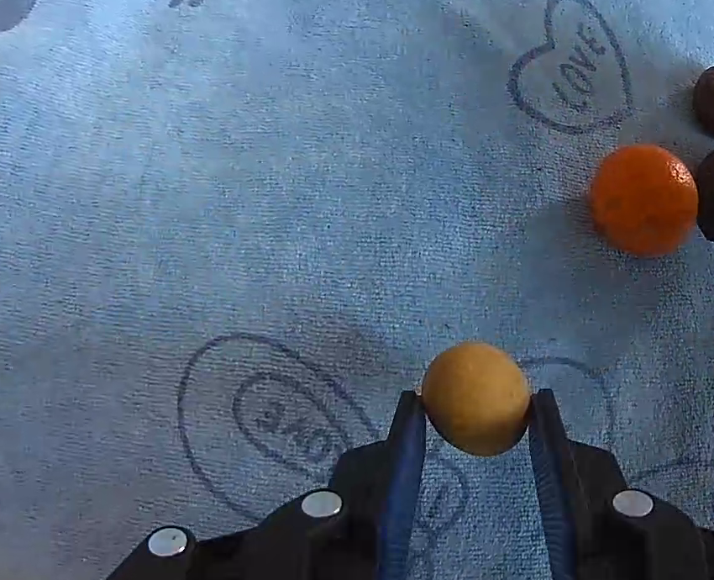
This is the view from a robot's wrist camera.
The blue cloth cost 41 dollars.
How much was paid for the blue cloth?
41 dollars

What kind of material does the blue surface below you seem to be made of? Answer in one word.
Fabric

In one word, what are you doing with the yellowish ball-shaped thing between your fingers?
Gripping

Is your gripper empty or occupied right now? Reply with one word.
Occupied

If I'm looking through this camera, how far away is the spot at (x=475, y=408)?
107 millimetres

